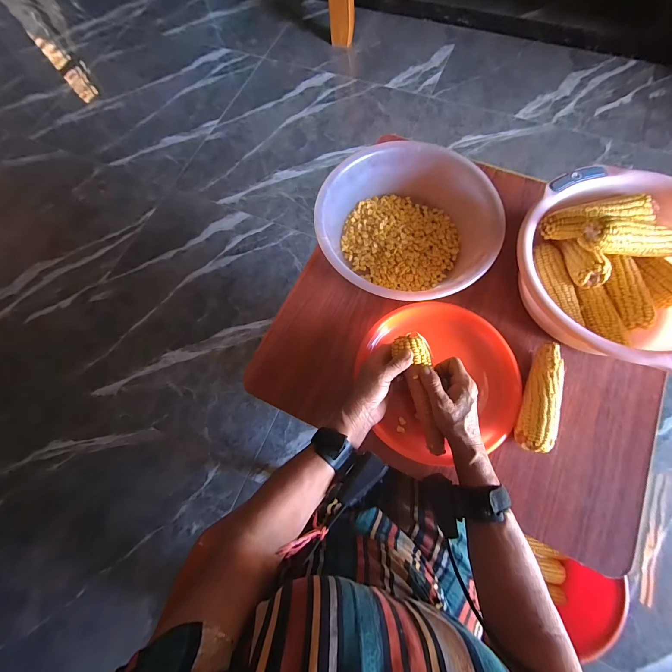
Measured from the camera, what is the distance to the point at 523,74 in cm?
132.6

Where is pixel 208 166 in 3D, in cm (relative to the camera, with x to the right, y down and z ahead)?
(-48.9, -65.4, 120.1)

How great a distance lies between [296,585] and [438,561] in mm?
267

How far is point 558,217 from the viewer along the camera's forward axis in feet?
1.48

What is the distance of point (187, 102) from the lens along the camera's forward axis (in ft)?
4.24

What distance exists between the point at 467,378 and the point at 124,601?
980mm

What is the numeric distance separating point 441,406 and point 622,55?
196.8 cm

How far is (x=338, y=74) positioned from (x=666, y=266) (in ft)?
4.72

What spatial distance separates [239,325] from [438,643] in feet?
2.98

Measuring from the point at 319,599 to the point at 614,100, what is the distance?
1919 mm

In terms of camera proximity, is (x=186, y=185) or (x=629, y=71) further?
(x=629, y=71)

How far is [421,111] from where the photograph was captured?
1.27m

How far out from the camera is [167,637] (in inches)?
8.67

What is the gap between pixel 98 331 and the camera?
1.00 m

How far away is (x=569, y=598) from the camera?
2.489ft

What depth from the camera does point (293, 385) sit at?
0.50 m

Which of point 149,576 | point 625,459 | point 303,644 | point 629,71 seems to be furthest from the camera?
point 629,71

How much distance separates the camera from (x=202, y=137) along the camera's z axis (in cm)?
123.5

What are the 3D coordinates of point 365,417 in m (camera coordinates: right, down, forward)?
(0.039, 0.108, 0.413)

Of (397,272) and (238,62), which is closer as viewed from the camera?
(397,272)

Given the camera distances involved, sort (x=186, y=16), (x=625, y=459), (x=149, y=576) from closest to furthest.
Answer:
(x=625, y=459), (x=149, y=576), (x=186, y=16)

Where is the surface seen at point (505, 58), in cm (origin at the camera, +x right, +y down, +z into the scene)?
(74.0, -121.5, 136.3)

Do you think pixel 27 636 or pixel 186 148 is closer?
pixel 27 636
